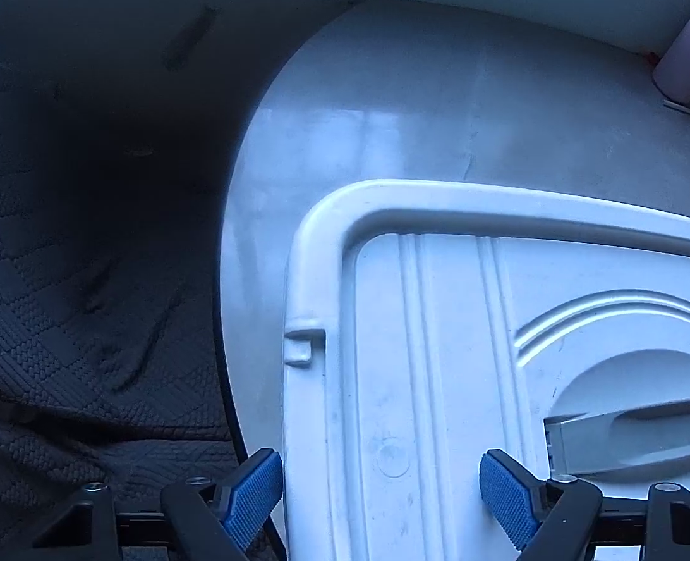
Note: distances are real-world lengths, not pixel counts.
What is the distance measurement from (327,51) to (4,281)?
476 millimetres

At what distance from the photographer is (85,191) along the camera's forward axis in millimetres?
682

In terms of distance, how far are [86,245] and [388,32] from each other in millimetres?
529

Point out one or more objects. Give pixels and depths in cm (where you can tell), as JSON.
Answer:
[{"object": "white bin lid", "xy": [455, 350]}, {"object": "grey recessed handle", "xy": [645, 433]}, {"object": "upholstered chair", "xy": [26, 237], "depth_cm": 54.3}]

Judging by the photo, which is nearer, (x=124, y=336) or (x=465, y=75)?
(x=465, y=75)

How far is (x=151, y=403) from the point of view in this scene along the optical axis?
0.613 meters

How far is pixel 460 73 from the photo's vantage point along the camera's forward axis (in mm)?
496

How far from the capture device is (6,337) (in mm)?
472

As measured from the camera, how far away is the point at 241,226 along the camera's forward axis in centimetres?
38.7

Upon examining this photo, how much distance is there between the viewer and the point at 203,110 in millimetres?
694

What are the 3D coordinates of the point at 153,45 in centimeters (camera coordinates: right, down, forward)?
(-26.7, -32.9, 56.1)

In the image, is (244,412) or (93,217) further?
(93,217)

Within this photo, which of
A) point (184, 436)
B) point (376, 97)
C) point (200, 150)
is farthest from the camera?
point (200, 150)

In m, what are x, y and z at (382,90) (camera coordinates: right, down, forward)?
(0.035, -0.197, 0.465)

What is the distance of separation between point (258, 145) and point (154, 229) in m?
0.397

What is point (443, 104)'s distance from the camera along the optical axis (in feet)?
1.528

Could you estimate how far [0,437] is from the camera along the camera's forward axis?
0.439 m

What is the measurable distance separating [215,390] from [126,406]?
133mm
